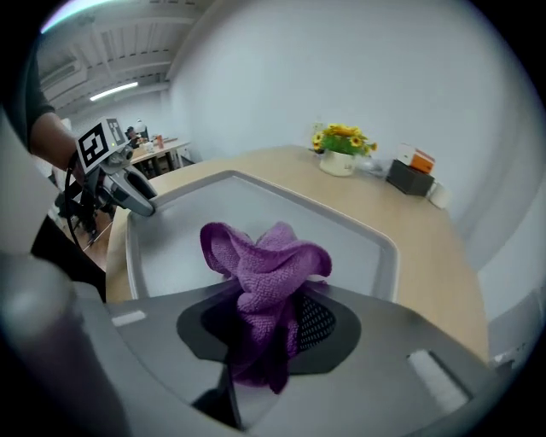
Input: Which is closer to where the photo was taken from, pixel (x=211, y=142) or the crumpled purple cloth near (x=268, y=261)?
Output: The crumpled purple cloth near (x=268, y=261) sits closer.
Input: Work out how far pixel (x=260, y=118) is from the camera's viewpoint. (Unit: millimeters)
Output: 935 millimeters or so.
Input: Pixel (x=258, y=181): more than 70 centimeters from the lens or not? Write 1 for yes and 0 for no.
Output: 0
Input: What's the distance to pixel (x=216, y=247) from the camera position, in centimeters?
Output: Around 10.2 centimeters.
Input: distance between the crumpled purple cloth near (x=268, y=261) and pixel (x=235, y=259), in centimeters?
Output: 3.3 centimeters
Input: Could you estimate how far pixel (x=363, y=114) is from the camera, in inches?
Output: 19.2 inches, roughly.
